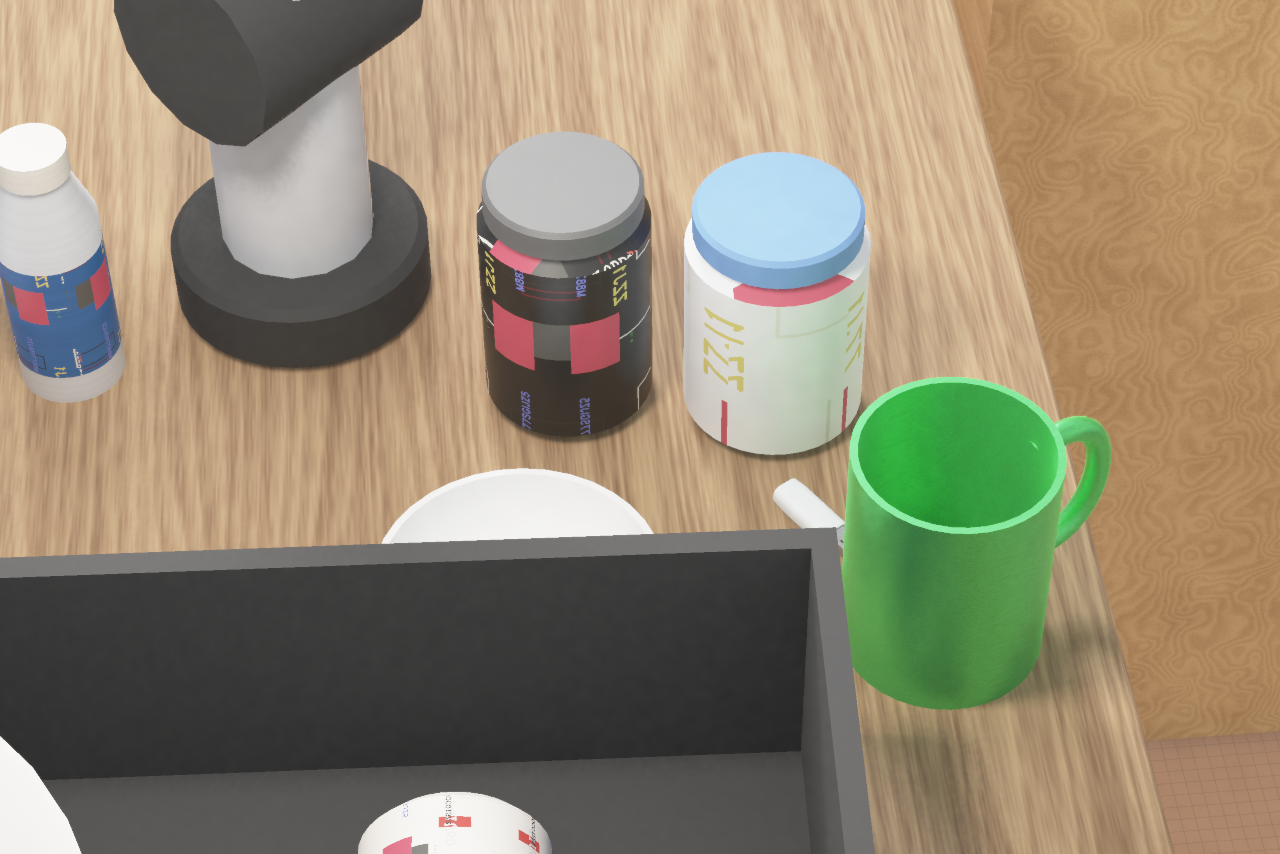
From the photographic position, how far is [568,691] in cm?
109.7

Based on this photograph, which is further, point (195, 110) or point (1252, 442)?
point (1252, 442)

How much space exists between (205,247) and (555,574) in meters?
0.311

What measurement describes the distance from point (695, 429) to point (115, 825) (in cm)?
30.3

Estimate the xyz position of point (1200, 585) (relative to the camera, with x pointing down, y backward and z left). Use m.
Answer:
(0.113, -2.094, -0.398)

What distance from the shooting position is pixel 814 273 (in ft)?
3.827

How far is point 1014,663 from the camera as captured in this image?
114.0cm

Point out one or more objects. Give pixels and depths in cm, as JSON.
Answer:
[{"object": "plug", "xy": [807, 509], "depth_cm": 120.6}]

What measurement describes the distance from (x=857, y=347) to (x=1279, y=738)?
1116mm

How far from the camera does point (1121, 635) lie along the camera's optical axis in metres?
2.127

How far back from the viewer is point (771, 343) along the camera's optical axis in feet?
3.893

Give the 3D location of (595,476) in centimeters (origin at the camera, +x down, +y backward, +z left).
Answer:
(2.1, -123.4, 1.9)

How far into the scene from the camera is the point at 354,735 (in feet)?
3.642

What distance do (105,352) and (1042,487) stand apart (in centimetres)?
40.7

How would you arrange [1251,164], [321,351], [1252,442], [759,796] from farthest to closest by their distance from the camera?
[1252,442] > [1251,164] > [321,351] > [759,796]

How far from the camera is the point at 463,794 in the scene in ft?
3.387

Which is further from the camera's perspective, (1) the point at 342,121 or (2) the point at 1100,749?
(1) the point at 342,121

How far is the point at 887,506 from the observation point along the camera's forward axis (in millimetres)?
1082
